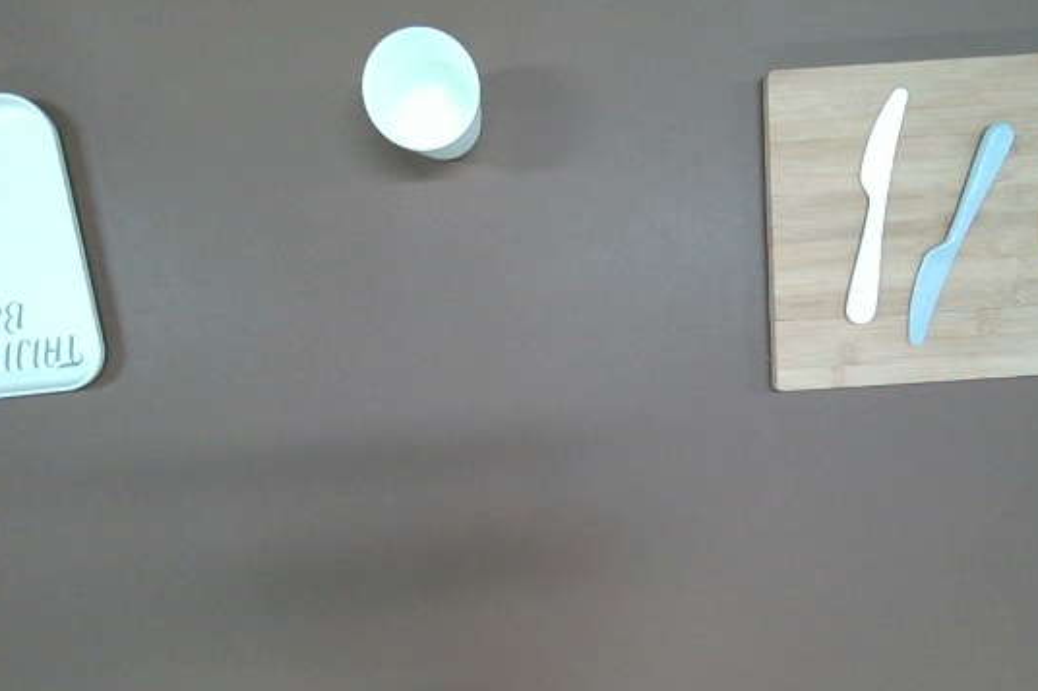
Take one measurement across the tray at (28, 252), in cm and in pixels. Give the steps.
Real size: about 21.4 cm
Opposite edges: (43, 109), (43, 393)
Size in pixels = 393 - 109 = 284 px
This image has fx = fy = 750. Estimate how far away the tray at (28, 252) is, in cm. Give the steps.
Distance from the camera = focal length * real size / size in pixels = 750 * 21.4 / 284 = 56.5 cm
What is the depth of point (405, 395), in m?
0.597
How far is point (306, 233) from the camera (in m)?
0.576
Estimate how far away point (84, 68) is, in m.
0.553
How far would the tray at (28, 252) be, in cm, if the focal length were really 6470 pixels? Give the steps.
Distance from the camera = focal length * real size / size in pixels = 6470 * 21.4 / 284 = 487.5 cm
